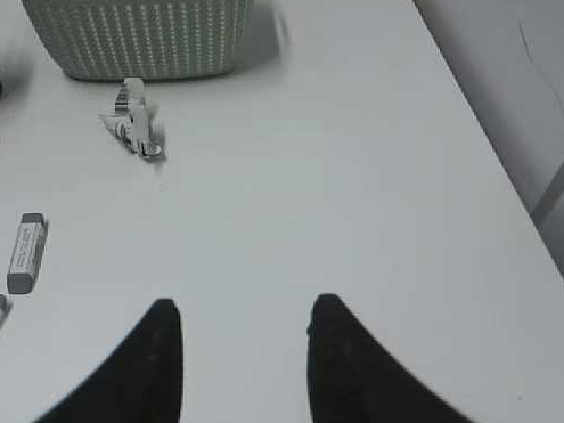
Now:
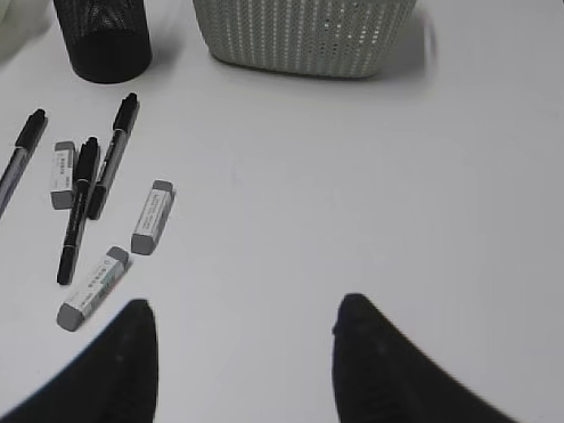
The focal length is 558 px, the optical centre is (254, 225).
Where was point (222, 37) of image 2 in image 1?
[71, 54]
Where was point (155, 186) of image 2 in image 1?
[24, 220]
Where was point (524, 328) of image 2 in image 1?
[405, 285]
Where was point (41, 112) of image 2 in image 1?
out of view
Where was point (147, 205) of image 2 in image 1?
[18, 241]
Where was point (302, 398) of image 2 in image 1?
[208, 401]
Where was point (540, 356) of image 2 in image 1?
[423, 307]
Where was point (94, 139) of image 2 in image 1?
out of view
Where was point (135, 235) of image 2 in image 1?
[9, 275]
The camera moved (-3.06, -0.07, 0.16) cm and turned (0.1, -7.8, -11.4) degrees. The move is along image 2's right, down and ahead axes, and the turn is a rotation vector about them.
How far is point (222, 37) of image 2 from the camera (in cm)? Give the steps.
Same point in image 1: (71, 54)
Lens distortion: small
With the camera's turn undone = (71, 54) rotated by (-0.1, 7.8, 11.4) degrees = (187, 36)
Disparity in x = 187 − 222 = -35 px
Pixels from centre = 187 − 254 = -67 px
Depth = (focal length × move right − pixels from centre × move ahead) / disparity = (558 × (-3.06) − (-67) × 0.16) / (-35) = (-1707.48 − (-10.72)) / (-35) = -1696.76 / (-35) = 48.5 cm
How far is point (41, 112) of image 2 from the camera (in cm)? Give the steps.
Same point in image 1: out of view, so can't triangulate
Estimated depth ≈ 46.4 cm
